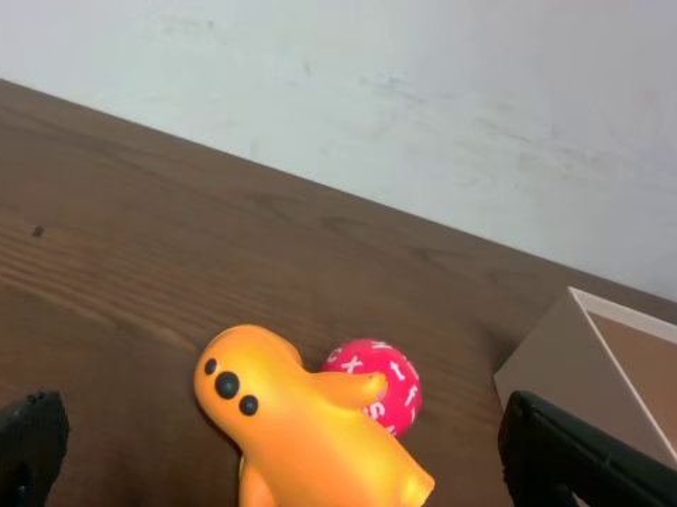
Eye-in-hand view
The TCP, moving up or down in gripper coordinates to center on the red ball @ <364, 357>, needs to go 10 centimeters down.
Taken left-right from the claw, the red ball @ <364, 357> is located 5 centimeters right.
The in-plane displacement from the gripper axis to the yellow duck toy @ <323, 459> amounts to 2 centimeters right and 11 centimeters down.
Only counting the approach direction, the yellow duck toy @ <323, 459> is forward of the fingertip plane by 8 centimeters.
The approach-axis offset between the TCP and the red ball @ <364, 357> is 15 centimeters.
